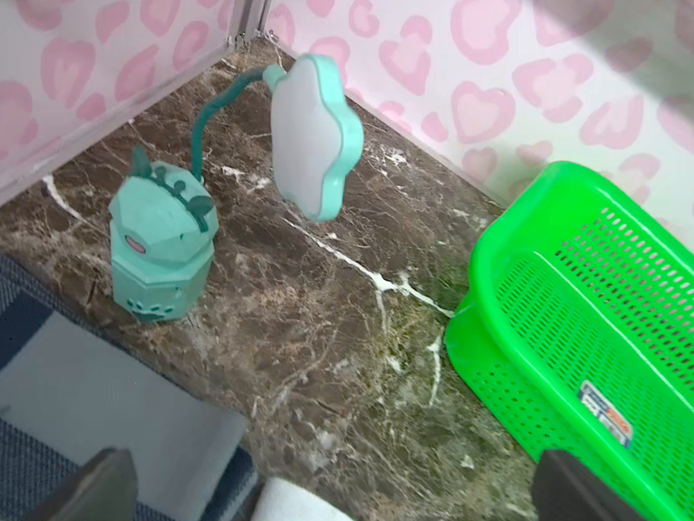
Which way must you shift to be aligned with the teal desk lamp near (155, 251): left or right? left
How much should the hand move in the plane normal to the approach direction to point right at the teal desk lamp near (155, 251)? 9.8 centimetres left / 2.7 centimetres down
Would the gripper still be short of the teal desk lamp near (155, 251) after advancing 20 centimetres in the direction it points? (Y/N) N
